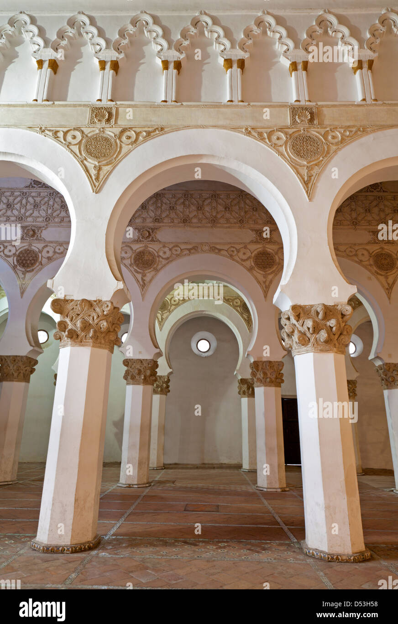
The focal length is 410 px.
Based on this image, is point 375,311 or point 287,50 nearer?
point 287,50

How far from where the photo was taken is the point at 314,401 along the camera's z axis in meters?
3.96

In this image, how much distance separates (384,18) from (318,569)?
6.28 m

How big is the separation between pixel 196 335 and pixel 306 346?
33.0 ft

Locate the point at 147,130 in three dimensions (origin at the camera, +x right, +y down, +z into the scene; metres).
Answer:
(-0.61, -2.16, 4.88)

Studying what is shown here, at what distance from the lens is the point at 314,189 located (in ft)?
15.2

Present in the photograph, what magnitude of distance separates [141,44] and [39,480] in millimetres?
8185

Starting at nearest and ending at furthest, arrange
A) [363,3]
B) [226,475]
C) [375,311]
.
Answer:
[363,3] < [375,311] < [226,475]

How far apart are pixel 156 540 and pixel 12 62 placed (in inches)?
234

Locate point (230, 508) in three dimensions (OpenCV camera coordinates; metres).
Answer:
(0.45, 2.81, 5.85)

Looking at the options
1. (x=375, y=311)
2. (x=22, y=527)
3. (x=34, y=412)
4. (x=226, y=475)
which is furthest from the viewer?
(x=34, y=412)

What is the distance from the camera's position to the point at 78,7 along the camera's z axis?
5.33 meters

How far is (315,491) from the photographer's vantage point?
12.4 ft

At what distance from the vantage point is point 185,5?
208 inches

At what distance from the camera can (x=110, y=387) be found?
13497 millimetres

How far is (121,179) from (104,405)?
2.50 m

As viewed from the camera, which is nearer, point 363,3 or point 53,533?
point 53,533

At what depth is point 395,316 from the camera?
299 inches

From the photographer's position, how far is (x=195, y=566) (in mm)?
3356

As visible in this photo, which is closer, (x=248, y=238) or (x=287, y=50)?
(x=287, y=50)

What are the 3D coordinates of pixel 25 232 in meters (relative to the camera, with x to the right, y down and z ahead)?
(-3.46, -1.59, 8.20)

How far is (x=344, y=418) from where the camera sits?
3.88 m
